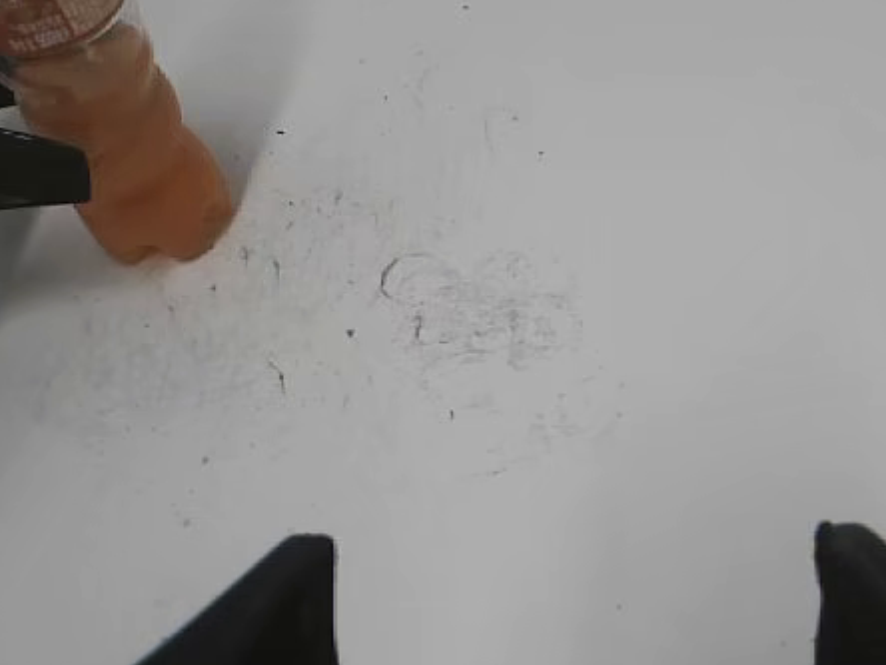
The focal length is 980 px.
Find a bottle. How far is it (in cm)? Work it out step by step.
Pixel: (56, 30)
Edges: (37, 131), (152, 55)
Size in pixels = sqrt((152 - 37)^2 + (131 - 55)^2) = 138 px
Physical size ≈ 5.1 cm
Depth = focal length * physical size / size in pixels = 980 * 5.1 / 138 = 36.2 cm
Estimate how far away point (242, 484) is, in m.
0.378
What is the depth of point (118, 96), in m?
0.369
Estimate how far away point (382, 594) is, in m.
0.350
